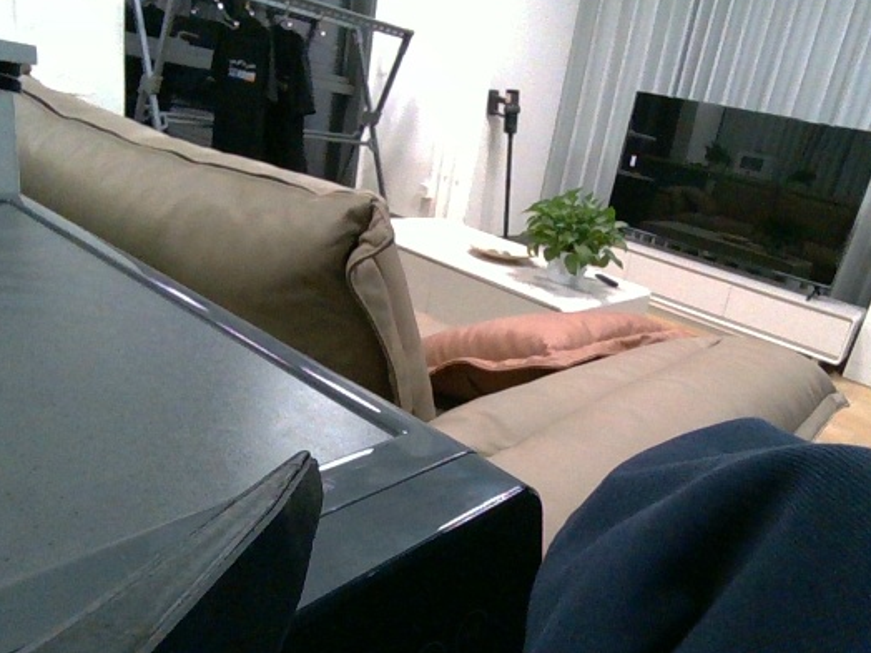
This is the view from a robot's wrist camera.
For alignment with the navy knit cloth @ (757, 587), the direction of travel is right.
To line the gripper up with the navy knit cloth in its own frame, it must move 0.2 inches down.
